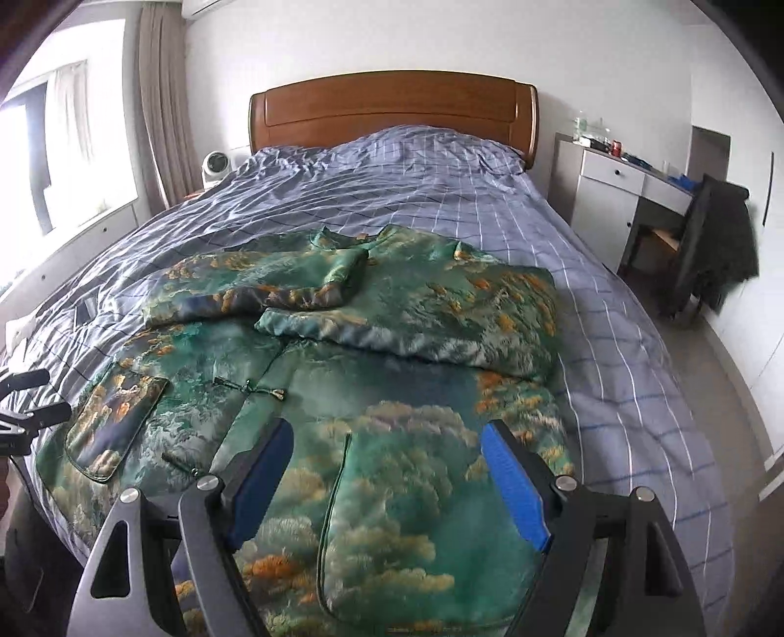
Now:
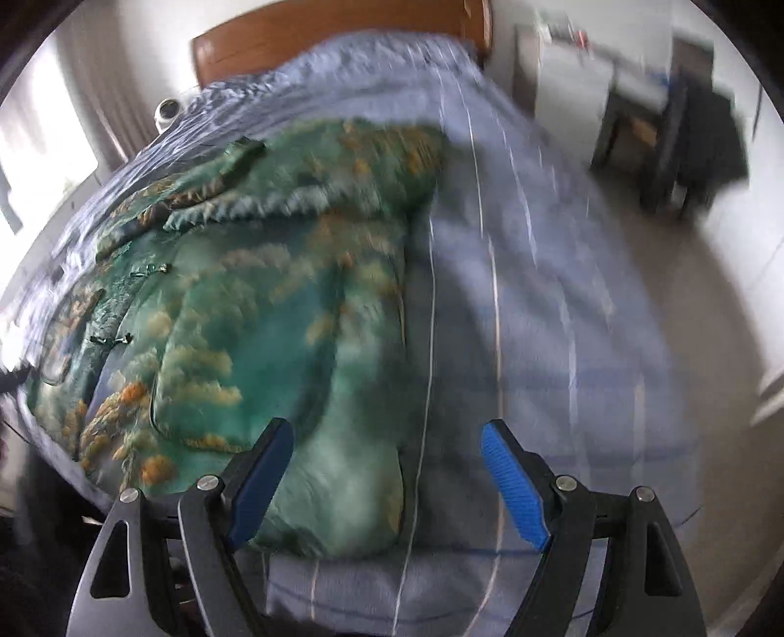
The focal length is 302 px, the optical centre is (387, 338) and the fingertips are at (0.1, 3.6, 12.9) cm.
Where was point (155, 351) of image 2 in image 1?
[308, 521]
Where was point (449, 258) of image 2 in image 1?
[591, 430]
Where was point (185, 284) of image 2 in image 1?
[327, 433]
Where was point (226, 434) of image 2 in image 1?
[444, 618]
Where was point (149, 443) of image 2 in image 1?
[321, 629]
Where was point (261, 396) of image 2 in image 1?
[477, 581]
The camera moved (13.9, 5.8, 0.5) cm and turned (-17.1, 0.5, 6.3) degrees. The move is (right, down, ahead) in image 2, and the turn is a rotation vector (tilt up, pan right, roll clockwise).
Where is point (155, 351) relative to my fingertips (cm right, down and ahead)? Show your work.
In image 1: (308, 521)
Lens distortion: too large to triangulate
Estimated depth ≈ 18.2 cm
Right of the camera ≈ -17.9 cm
Down from the camera ≈ 0.9 cm
From the fingertips = (right, down, depth) - fingertips = (-17.9, 0.9, 18.2) - (0.1, 3.6, 12.9) = (-18.0, -2.7, 5.3) cm
Between the fingers? no
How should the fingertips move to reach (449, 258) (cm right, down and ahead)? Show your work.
In image 1: (591, 430)
Lens distortion: too large to triangulate
Estimated depth ≈ 22.3 cm
Right of the camera ≈ 4.8 cm
Down from the camera ≈ -6.2 cm
From the fingertips = (right, down, depth) - fingertips = (4.8, -6.2, 22.3) - (0.1, 3.6, 12.9) = (4.7, -9.8, 9.4) cm
Between the fingers? no
